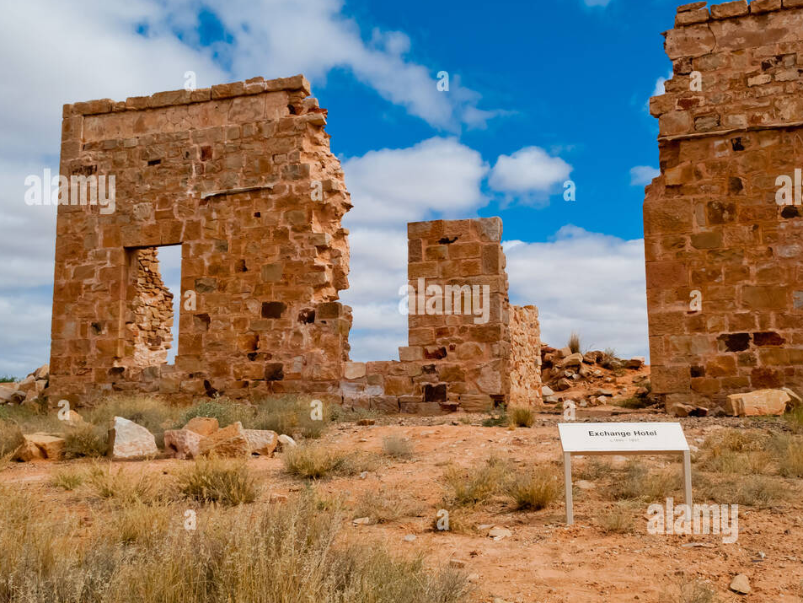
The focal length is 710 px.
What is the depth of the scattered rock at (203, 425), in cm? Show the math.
Edge pixels: (183, 427), (218, 429)
Actual span ~ 38.7 cm
Apparent span = sqrt((218 - 183)**2 + (429 - 427)**2) = 35 px
Depth = focal length * actual span / apparent span = 710 * 38.7 / 35 = 785.1 cm
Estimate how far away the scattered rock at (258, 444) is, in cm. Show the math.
Edge pixels: (244, 436), (277, 436)
Actual span ~ 34.6 cm
Apparent span = 277 - 244 = 33 px
Depth = focal length * actual span / apparent span = 710 * 34.6 / 33 = 744.4 cm
